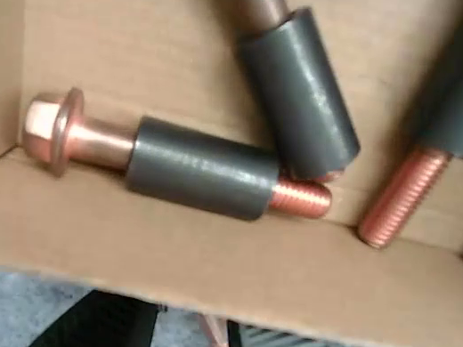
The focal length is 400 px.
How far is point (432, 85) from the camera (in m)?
0.096
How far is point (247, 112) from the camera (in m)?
0.102
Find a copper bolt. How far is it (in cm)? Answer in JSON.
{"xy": [413, 179], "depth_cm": 10.1}
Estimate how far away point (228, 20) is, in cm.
9.3
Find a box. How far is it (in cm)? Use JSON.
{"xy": [146, 50], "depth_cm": 9.6}
